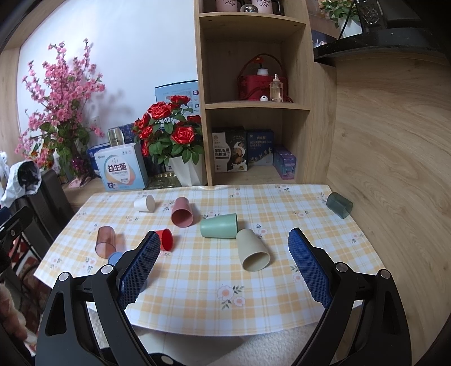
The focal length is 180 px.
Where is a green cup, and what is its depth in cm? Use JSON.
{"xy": [223, 226], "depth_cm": 48.4}
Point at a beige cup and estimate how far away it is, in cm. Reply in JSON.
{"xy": [252, 252], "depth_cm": 37.8}
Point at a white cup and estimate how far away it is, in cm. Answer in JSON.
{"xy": [146, 203], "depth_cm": 61.0}
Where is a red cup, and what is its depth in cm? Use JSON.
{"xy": [182, 218], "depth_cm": 59.2}
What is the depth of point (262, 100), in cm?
72.8
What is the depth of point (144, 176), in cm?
87.5
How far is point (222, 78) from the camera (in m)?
0.83
